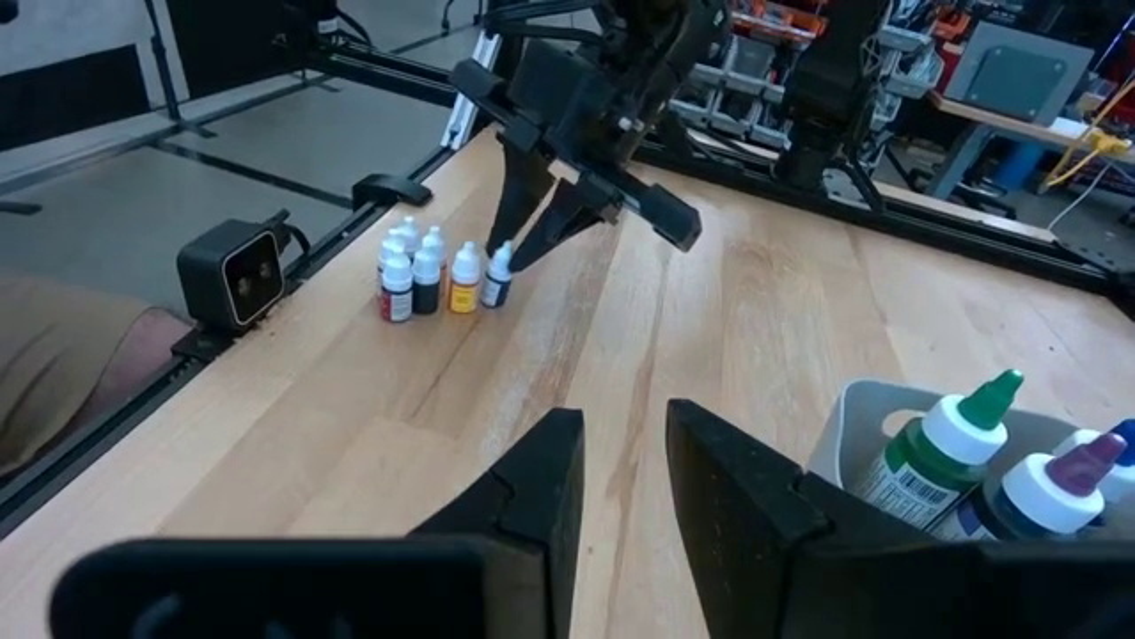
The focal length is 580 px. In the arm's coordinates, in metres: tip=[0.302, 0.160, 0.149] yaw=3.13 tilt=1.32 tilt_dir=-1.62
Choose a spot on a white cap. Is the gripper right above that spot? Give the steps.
White cap: at (967, 442)
Going straight down, the gripper lands: below the picture
Offset right in the picture ≈ 0.160 m
Offset up in the picture ≈ 0.080 m
Picture right, in the arm's axes = (cos(yaw), sin(yaw)) = (cos(3.13), sin(3.13)) = (-1.000, 0.012)
Picture up, in the arm's axes = (-sin(yaw), cos(yaw)) = (-0.012, -1.000)
Move = offset right · picture right + offset up · picture up = 0.160 · (-1.000, 0.012) + 0.080 · (-0.012, -1.000) = (-0.161, -0.078) m
Goal = tip + move = (0.302, 0.160) + (-0.161, -0.078) = (0.141, 0.082) m
Length of the move = √((-0.161)² + (-0.078)²) = 0.179 m
Lined up (within 0.02 m)? 0.179 ≥ 0.02, so no
